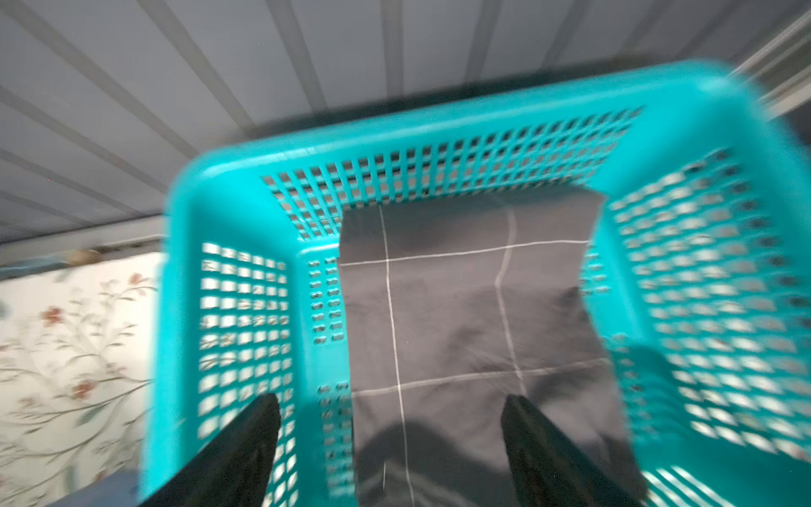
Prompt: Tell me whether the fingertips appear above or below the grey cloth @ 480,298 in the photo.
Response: Below.

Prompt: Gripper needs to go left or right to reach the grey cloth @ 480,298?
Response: right

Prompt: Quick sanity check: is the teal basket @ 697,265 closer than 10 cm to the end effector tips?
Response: No.

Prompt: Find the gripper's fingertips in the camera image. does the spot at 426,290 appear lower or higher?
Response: Higher.

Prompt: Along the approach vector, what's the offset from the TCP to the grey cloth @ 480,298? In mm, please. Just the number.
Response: 109

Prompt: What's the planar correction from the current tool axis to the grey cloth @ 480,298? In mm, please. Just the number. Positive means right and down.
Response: [59, 33]

